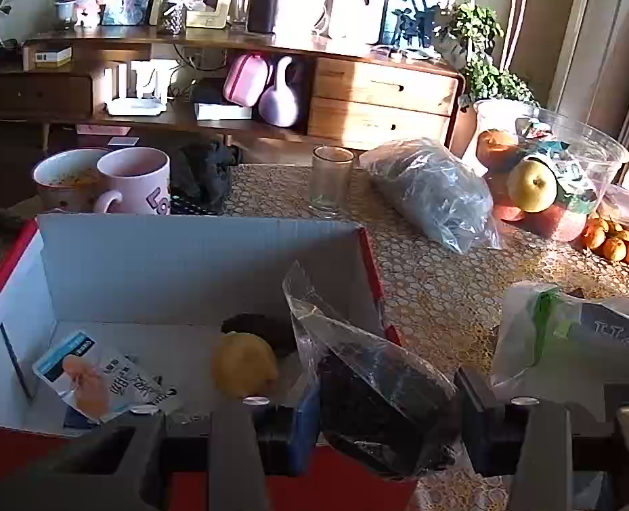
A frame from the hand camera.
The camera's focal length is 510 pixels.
> Who's farther from the camera here, the yellow fruit at (x=244, y=364) or pixel (x=531, y=91)?
A) the yellow fruit at (x=244, y=364)
B) pixel (x=531, y=91)
B
> How far would I have to move to get from pixel (x=152, y=271) to the fruit bowl at (x=558, y=185) in a straight line?
A) 519 millimeters
B) 259 millimeters
C) 129 millimeters
D) 1042 millimeters
A
> the printed card at (x=104, y=378) further from lens than the fruit bowl at (x=558, y=185)
A) No
B) Yes
A
> Check the photo: how much farther is the grey bag at (x=432, y=198) than the pink mug at (x=138, y=181)?
A) 109 millimeters
B) 224 millimeters
A
> Please determine whether pixel (x=582, y=118) is closer to the camera than pixel (x=432, y=300).
A) No
B) Yes
A
